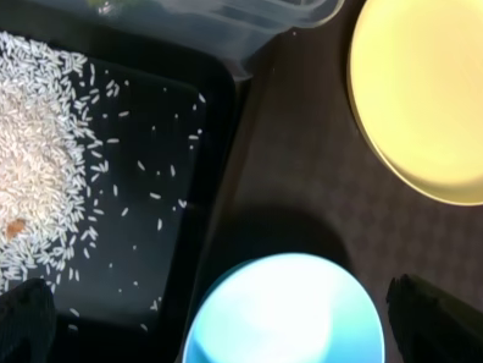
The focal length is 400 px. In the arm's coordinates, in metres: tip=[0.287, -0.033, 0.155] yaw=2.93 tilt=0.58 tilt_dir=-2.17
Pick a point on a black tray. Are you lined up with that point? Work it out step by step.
Black tray: pixel (173, 243)
Where the gripper would land: (156, 230)
Gap right in the picture ≈ 0.011 m
Gap up in the picture ≈ -0.008 m
Picture right, in the arm's axes = (cos(yaw), sin(yaw)) = (cos(2.93), sin(2.93)) = (-0.978, 0.210)
Picture up, in the arm's axes = (-sin(yaw), cos(yaw)) = (-0.210, -0.978)
Move = gap right × picture right + gap up × picture up = 0.011 × (-0.978, 0.210) + (-0.008) × (-0.210, -0.978) = (-0.009, 0.010) m
New position = tip + move = (0.287, -0.033) + (-0.009, 0.010) = (0.278, -0.023) m
Distance to move = √((-0.009)² + 0.010²) = 0.013 m
Lined up (within 0.02 m)? 0.013 < 0.02, so yes
